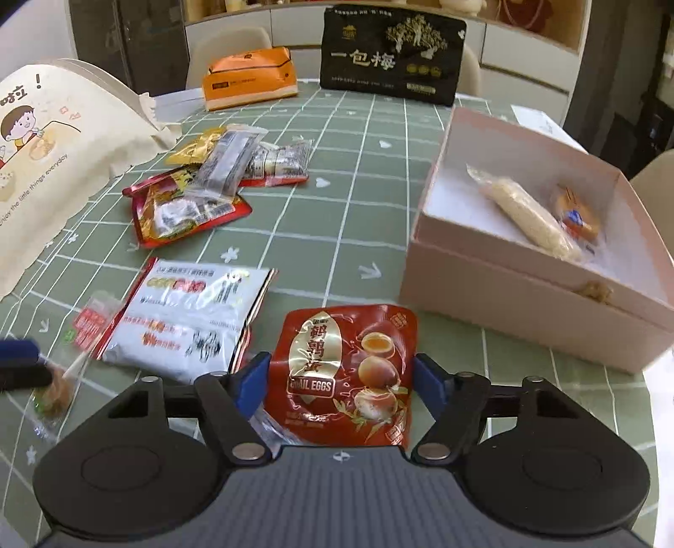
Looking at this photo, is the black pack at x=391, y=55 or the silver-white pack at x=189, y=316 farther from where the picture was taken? black pack
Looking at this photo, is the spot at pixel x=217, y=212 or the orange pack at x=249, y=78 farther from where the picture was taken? orange pack at x=249, y=78
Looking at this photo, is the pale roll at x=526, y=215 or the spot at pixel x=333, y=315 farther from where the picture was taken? pale roll at x=526, y=215
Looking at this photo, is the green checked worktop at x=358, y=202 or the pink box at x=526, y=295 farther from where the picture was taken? green checked worktop
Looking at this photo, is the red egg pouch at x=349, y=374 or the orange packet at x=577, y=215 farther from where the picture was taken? orange packet
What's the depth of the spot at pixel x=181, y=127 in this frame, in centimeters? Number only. 39.0
